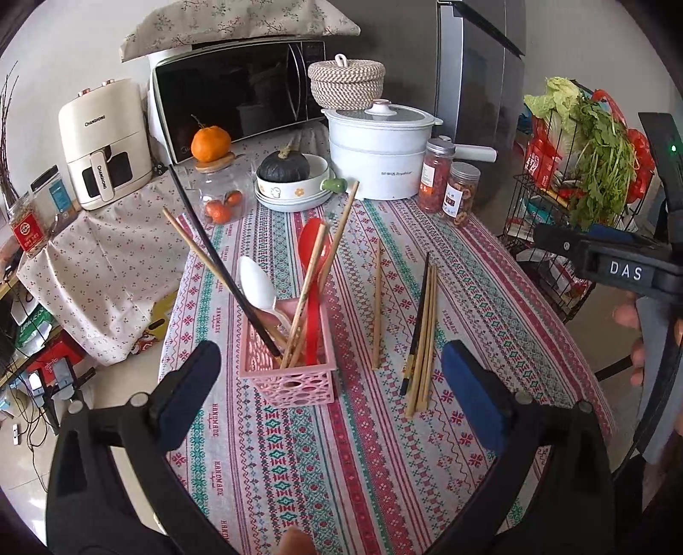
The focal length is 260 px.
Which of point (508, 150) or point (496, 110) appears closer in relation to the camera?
point (496, 110)

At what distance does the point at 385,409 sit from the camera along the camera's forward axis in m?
0.246

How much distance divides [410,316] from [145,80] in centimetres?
78.4

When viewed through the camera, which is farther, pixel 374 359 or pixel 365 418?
pixel 374 359

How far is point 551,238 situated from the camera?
0.126 m

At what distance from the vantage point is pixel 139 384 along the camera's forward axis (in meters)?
0.543

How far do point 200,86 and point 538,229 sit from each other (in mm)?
621

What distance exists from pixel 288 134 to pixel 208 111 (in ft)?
0.844

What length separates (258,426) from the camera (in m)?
0.235

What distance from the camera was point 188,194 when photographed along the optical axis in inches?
22.75

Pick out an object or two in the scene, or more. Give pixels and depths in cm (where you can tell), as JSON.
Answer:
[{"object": "white spoon", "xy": [256, 284], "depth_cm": 20.7}, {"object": "red spoon", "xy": [305, 245]}, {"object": "pink perforated basket", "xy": [295, 376], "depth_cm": 19.7}]

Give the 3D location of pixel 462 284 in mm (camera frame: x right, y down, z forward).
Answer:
(203, 24, 366)

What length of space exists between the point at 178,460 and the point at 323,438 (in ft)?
0.546

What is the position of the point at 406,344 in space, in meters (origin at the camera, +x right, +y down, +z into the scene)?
(0.094, 0.093, 0.304)

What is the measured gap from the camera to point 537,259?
47.2 cm

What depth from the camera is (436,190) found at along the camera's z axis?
46.7cm

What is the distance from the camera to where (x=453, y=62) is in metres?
0.452

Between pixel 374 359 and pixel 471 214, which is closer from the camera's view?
pixel 374 359
